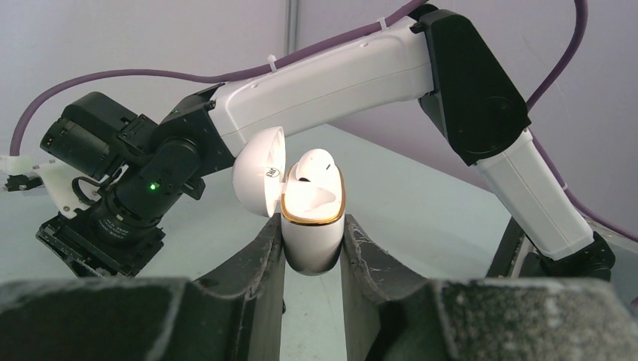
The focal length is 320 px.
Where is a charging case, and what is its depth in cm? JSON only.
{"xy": [266, 186], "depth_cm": 10.5}
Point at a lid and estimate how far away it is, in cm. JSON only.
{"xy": [259, 162], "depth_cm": 10.7}
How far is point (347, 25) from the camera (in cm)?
81.0
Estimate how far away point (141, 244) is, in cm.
35.0
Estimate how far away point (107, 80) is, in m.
0.607
